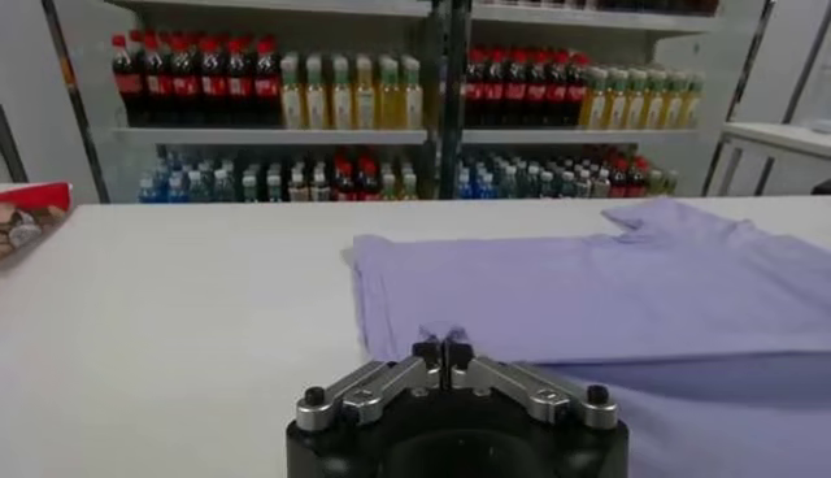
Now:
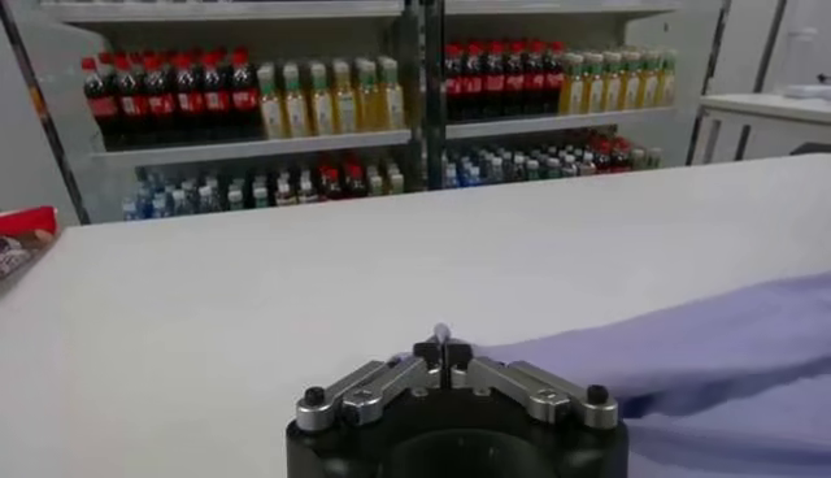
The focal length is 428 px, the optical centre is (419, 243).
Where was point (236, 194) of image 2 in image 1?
[251, 179]
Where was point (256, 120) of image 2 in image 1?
[276, 109]
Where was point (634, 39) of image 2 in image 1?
[662, 58]
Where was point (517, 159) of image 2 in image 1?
[531, 169]
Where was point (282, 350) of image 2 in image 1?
[264, 350]
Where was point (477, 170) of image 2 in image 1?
[490, 177]
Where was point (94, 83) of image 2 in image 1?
[122, 60]
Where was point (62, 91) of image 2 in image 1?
[91, 65]
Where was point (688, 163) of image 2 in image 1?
[706, 189]
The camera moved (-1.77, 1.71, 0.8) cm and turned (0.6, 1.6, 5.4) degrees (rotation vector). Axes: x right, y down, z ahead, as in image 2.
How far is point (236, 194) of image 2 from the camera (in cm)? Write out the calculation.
Same point in image 1: (251, 179)
Lens distortion: small
With the camera's turn undone = (251, 179) rotated by (-0.6, -1.6, -5.4) degrees = (232, 200)
Parallax in y = 200 - 194 = 6 px, too small to triangulate
Depth ≈ 125.0 cm
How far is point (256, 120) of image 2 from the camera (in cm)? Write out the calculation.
Same point in image 1: (276, 109)
Lens distortion: small
With the camera's turn undone = (276, 109) rotated by (-0.6, -1.6, -5.4) degrees = (251, 127)
Parallax in y = 127 - 120 = 7 px, too small to triangulate
Depth ≈ 119.7 cm
